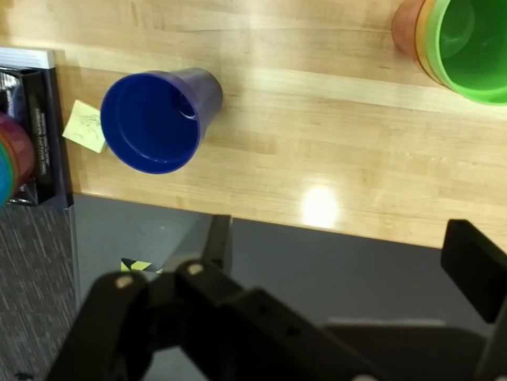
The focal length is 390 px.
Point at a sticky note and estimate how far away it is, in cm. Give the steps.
Location: (82, 133)
Opposite edges: (80, 144), (96, 109)
Span in the image = √((96 - 80)² + (144 - 109)²) = 38 px
Physical span ≈ 4.9 cm
Depth = focal length · physical span / span in the image = 390 · 4.9 / 38 = 50.3 cm
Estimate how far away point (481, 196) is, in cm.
48.4
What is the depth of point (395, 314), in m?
1.736
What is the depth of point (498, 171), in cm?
47.0
